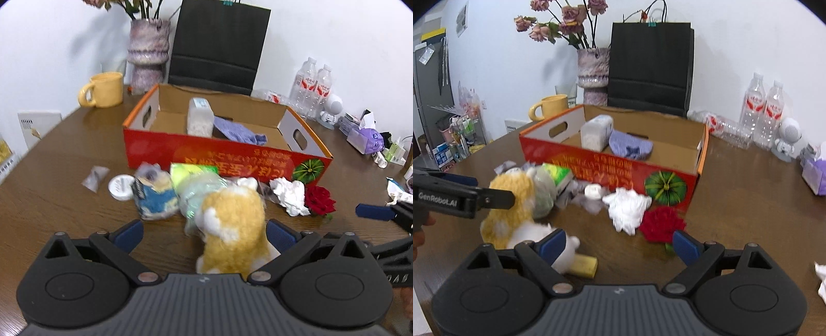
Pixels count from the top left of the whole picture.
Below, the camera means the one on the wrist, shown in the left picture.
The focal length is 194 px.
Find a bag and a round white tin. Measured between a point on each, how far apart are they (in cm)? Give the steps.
Bag: pixel (154, 196), depth ≈ 22.7 cm
Round white tin: pixel (121, 187), depth ≈ 24.1 cm
Offset across the image ≈ 5.1 cm
Depth offset = 24.1 - 22.7 = 1.4 cm
Straight-line distance = sqrt(offset across the image^2 + depth offset^2) = sqrt(5.1^2 + 1.4^2) = 5.3 cm
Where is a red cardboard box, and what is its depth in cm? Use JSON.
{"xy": [232, 157], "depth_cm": 26.7}
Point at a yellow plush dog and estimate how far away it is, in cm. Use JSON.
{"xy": [232, 227], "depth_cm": 12.9}
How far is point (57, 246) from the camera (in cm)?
6.9
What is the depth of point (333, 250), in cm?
6.8
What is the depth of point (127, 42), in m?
0.541
